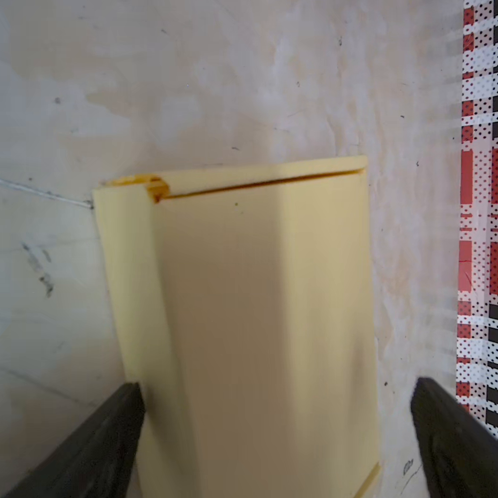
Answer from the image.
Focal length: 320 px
To line the gripper up with the box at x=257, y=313, it should move 4 mm to the left and 19 mm up.
The approach-axis offset between the TCP and the box is 15 mm.
